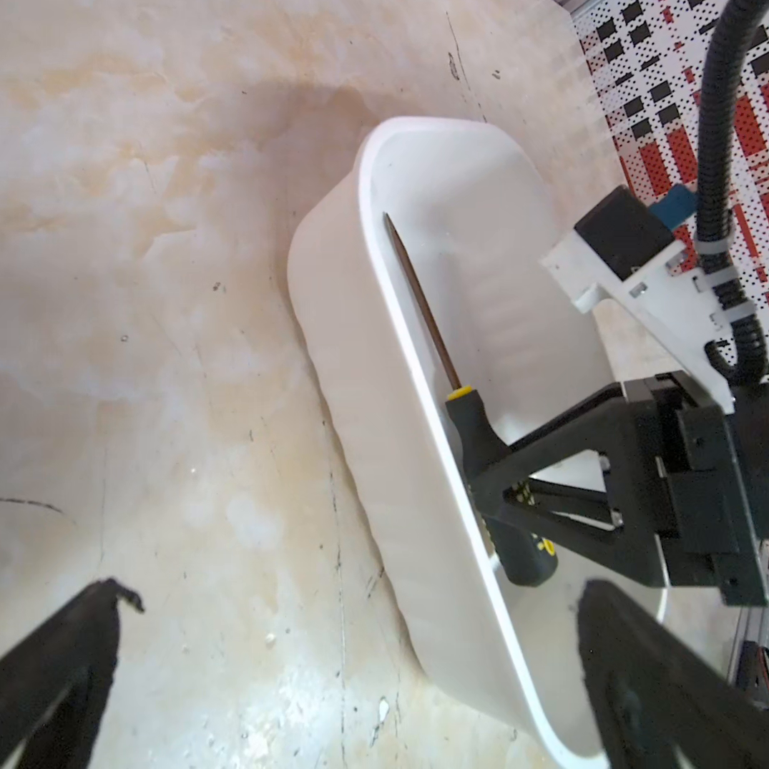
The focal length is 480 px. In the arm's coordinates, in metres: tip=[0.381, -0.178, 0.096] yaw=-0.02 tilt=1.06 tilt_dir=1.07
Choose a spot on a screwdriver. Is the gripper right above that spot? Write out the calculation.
Screwdriver: pixel (470, 431)
Spot straight below the gripper: (171, 590)
Gap right in the image ≈ 0.130 m
Gap up in the image ≈ 0.063 m
Image right, in the arm's axes = (cos(yaw), sin(yaw)) = (cos(-0.02), sin(-0.02)) = (1.000, -0.020)
Image up, in the arm's axes = (-sin(yaw), cos(yaw)) = (0.020, 1.000)
Move = gap right × image right + gap up × image up = 0.130 × (1.000, -0.020) + 0.063 × (0.020, 1.000) = (0.131, 0.060) m
Target = tip + move = (0.381, -0.178) + (0.131, 0.060) = (0.512, -0.118) m
Length of the move = √(0.131² + 0.060²) = 0.144 m
Lined up (within 0.02 m)? 0.144 ≥ 0.02, so no
